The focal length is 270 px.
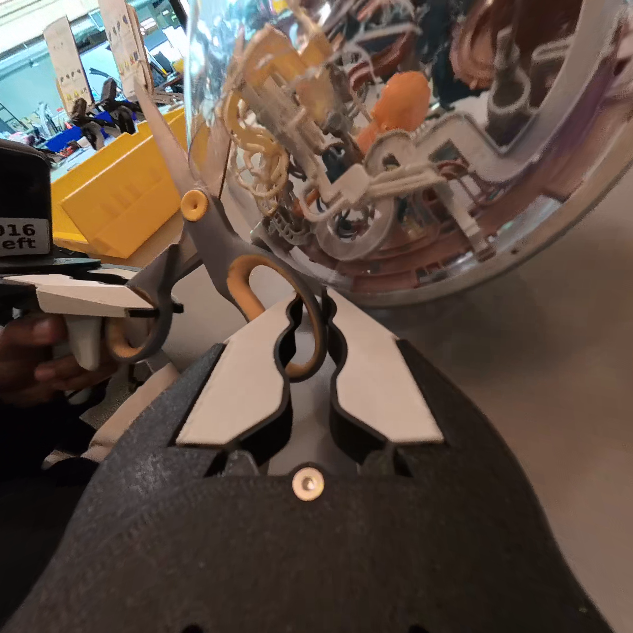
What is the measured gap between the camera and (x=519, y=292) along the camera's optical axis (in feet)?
0.566

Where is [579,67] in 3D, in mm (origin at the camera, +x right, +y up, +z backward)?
(70, 66, -70)

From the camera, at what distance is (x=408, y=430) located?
6.6 cm

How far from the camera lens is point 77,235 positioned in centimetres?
40.4

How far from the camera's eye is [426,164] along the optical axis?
0.290ft

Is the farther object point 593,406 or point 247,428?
point 593,406

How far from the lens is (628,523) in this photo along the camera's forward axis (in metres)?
0.103

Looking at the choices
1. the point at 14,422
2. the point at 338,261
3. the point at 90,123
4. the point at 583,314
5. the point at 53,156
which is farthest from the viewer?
the point at 53,156

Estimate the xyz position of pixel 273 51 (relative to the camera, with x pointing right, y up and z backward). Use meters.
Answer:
(-0.014, 0.086, -0.086)

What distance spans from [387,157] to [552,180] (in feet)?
0.177

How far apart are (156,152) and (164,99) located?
40.65 inches

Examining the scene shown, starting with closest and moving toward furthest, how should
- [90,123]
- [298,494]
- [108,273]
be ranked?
1. [298,494]
2. [108,273]
3. [90,123]

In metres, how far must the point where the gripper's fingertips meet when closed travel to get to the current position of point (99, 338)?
0.142

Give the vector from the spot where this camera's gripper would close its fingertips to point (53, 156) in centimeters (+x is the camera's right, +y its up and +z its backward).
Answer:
(-169.5, 101.9, -155.8)

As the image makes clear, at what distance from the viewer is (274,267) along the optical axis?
12.8 cm

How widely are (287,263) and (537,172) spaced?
0.321 feet

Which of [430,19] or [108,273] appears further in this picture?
[108,273]

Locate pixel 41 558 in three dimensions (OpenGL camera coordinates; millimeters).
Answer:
(-175, -154, -169)

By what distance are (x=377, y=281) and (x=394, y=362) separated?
4.8 cm

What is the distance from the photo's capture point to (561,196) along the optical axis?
8.9 cm

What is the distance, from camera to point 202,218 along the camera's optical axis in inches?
5.25

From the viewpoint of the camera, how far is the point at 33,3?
3810mm

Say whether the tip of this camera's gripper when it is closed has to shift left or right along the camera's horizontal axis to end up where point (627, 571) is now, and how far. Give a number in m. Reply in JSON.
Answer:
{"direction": "right", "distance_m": 0.113}

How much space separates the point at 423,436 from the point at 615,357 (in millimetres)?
144

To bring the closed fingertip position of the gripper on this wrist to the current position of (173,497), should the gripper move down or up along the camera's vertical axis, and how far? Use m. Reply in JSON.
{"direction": "down", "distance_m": 0.049}

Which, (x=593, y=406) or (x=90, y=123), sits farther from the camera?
(x=90, y=123)

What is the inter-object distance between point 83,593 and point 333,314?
0.318 ft
